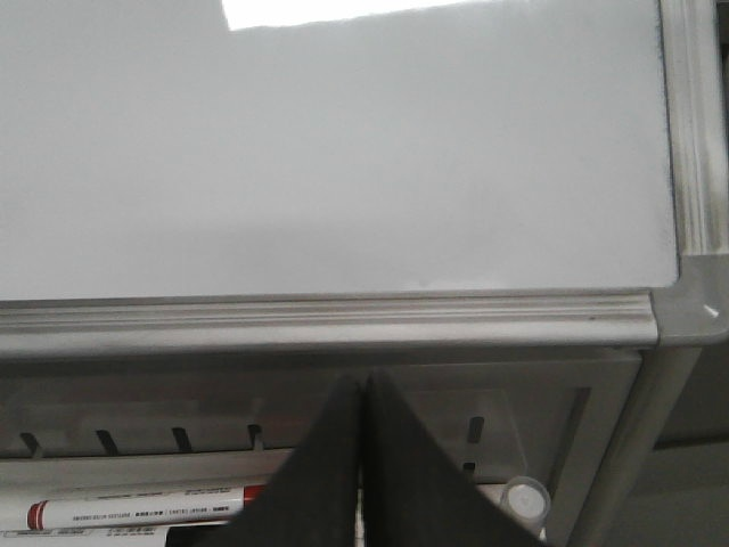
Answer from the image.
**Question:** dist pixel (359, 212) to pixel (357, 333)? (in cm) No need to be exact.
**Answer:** 4 cm.

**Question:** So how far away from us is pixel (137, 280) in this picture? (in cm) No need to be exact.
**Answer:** 19 cm.

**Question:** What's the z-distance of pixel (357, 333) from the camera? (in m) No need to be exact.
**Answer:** 0.19 m.

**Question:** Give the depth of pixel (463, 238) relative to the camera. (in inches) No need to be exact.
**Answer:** 8 in.

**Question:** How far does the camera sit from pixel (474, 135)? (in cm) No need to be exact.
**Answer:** 19 cm.

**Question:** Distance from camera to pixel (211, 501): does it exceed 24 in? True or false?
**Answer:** False.

